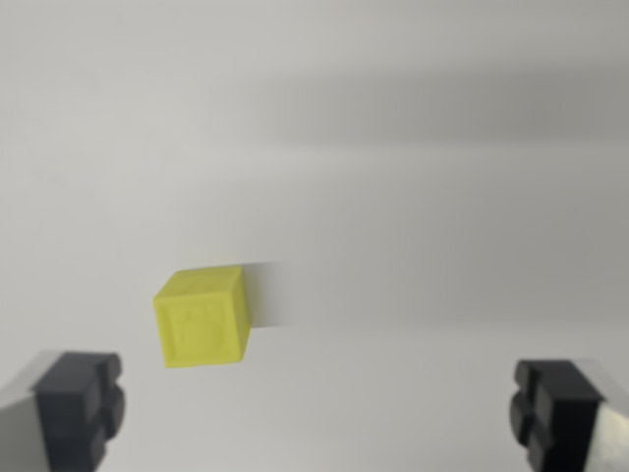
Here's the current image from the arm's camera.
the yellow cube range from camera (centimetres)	35.0
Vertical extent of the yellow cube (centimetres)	4.9
